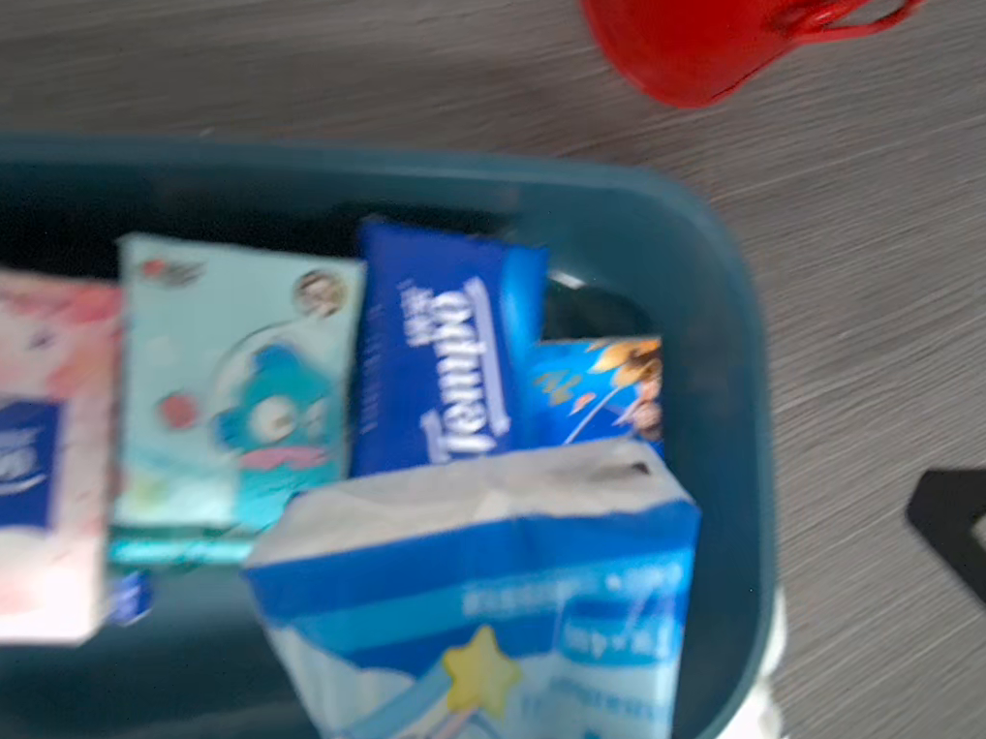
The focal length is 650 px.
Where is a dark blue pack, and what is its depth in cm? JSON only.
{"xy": [455, 289], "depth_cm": 16.8}
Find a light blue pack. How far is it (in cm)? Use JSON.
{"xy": [236, 317], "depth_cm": 14.8}
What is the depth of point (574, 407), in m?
0.197
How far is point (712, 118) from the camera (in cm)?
27.0
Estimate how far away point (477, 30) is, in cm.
23.3
